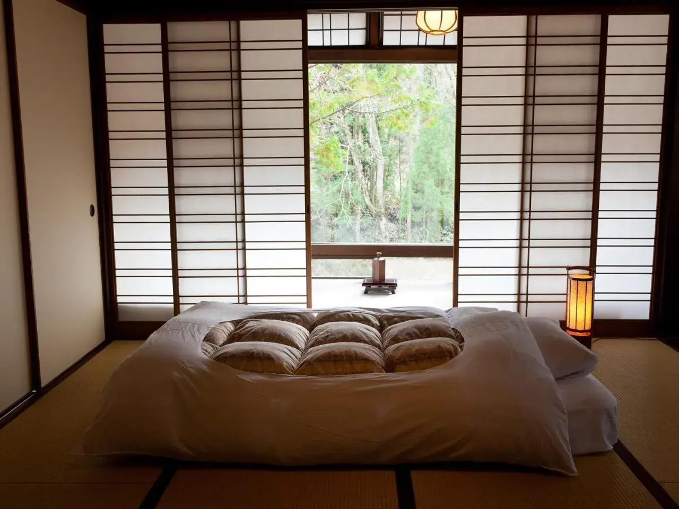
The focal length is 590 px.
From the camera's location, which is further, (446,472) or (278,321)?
(278,321)

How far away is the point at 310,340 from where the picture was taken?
302 centimetres

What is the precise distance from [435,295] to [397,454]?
174 inches

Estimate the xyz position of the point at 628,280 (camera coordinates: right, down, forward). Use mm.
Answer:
(2291, 204, 4707)

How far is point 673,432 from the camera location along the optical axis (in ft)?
9.73

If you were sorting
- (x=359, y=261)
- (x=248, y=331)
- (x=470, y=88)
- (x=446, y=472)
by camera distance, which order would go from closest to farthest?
1. (x=446, y=472)
2. (x=248, y=331)
3. (x=470, y=88)
4. (x=359, y=261)

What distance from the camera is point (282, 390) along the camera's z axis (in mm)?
2533

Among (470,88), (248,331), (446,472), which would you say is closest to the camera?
(446,472)

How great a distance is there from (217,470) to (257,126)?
2.85 meters

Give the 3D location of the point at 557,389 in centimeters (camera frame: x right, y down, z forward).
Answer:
(94, 58, 256)

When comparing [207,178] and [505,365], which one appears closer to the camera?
[505,365]

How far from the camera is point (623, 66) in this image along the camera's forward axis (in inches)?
178

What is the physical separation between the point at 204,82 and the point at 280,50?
642 mm

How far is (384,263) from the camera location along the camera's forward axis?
6.70 meters

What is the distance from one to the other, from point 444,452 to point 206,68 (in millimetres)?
3422

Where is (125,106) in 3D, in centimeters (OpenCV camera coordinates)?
(-166, -115, 462)

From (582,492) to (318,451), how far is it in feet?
3.52

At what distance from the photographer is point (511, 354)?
2.62 m

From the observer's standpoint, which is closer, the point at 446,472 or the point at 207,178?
the point at 446,472

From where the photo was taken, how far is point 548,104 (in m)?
4.55

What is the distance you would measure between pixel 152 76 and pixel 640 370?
13.4 feet

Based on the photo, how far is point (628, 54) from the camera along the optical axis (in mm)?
4512

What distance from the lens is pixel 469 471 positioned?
253cm
